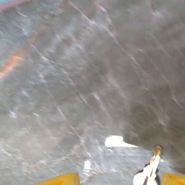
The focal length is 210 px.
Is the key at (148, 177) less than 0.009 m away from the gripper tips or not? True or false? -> False.
